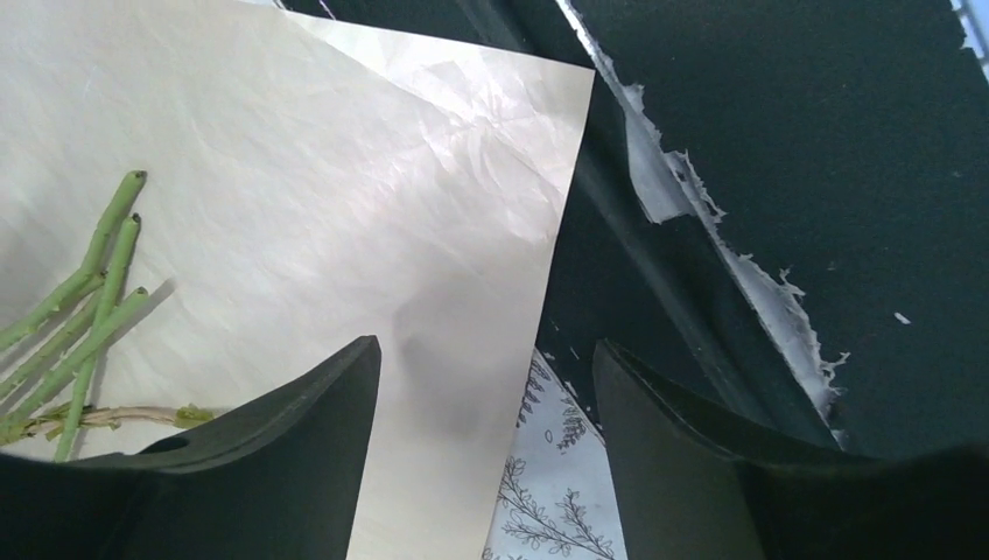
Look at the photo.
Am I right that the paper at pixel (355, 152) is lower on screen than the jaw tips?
no
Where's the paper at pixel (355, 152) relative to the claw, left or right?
left
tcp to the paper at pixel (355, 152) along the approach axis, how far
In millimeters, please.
42
